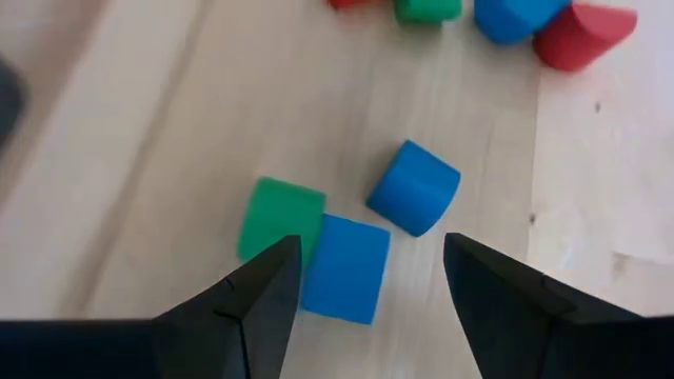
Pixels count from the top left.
left or right of the gripper, the blue half-round block at pixel (413, 194)? Answer: right
Does the hand's line of travel pass the dark blue block at pixel (344, 273) at a distance of 5 centimetres or less? Return a boolean. Answer: true
To center the gripper on the green block at pixel (286, 205), go left or right? Answer: left
How far does the hand have to reach forward to get level with the green block at pixel (286, 205)? Round it. Don't use digits. Answer: three centimetres
Tool tip moves 9 centimetres along its heading. Still short of the blue half-round block at pixel (413, 194) afterwards? Return a boolean. Answer: false
